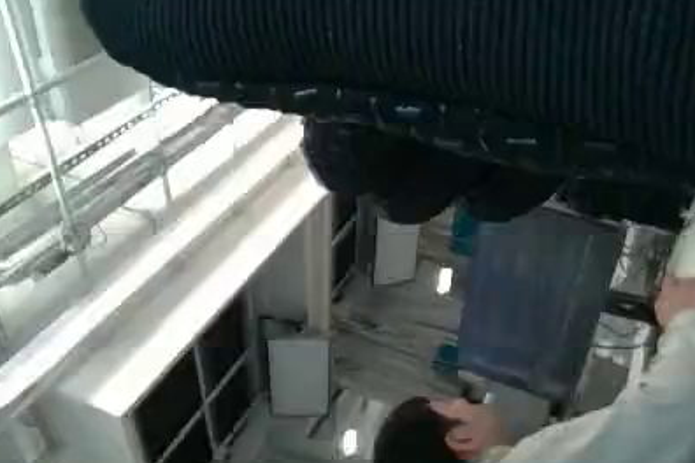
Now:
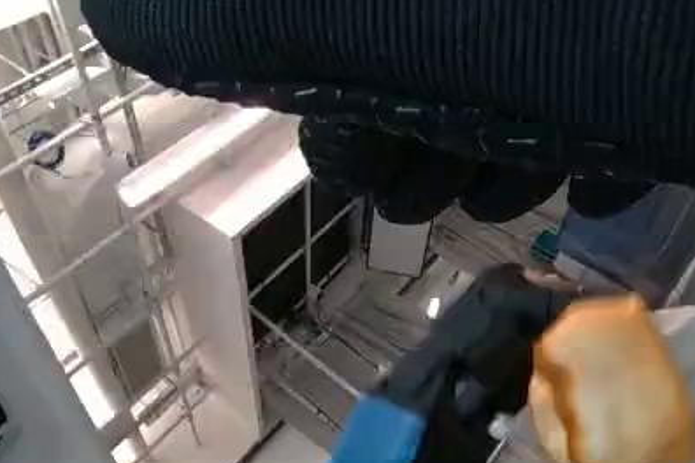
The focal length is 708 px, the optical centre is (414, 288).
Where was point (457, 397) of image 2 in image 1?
moved
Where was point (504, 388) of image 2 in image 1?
moved
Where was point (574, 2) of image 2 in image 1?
on the gripper
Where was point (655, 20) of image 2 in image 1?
on the gripper
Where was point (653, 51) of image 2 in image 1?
on the gripper
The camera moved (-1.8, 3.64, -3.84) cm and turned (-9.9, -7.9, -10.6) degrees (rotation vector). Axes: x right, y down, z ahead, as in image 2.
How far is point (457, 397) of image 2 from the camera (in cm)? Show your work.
In image 1: it moved, so can't triangulate
Estimated depth ≈ 25.1 cm
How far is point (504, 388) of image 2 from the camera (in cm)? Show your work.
In image 1: it moved, so can't triangulate
Estimated depth ≈ 25.6 cm
